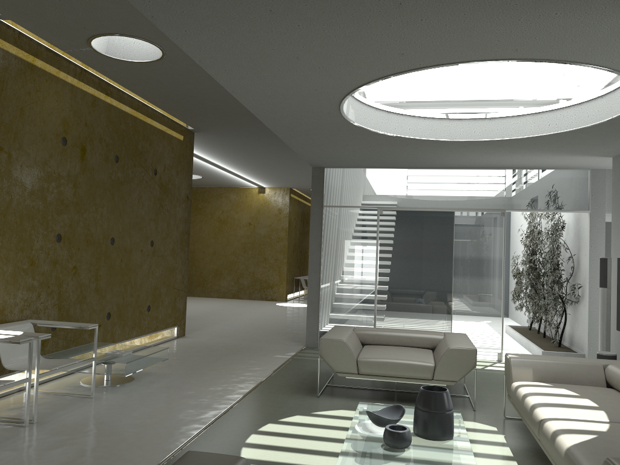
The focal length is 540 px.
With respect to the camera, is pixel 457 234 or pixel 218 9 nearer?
pixel 218 9

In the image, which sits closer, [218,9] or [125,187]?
[218,9]

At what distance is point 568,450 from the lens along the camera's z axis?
281 centimetres

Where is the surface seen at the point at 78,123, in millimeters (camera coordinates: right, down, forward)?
(-2485, -1173, 5761)

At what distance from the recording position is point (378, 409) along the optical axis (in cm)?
415

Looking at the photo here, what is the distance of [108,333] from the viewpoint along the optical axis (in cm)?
645

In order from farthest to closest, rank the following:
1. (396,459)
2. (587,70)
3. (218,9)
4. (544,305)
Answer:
(544,305) → (587,70) → (396,459) → (218,9)

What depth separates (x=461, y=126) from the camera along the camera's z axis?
5921 mm

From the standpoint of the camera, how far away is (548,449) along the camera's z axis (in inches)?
122

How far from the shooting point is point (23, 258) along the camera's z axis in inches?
197

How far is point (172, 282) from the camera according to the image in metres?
8.14

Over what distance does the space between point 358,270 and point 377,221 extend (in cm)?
77

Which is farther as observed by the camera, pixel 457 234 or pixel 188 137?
pixel 188 137

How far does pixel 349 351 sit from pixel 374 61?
2749mm

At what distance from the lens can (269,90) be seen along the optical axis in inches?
172

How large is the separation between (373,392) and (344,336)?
0.68 m

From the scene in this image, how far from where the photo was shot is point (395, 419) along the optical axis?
144 inches

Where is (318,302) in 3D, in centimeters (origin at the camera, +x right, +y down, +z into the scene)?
(12, 104, 802)

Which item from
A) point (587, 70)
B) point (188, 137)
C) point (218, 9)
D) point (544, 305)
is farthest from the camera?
point (188, 137)

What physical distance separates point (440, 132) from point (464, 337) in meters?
2.23

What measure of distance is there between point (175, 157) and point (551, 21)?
6.17m

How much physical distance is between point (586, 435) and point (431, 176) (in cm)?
517

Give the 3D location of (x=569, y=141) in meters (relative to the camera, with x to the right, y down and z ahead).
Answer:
(2.80, -0.98, 5.80)
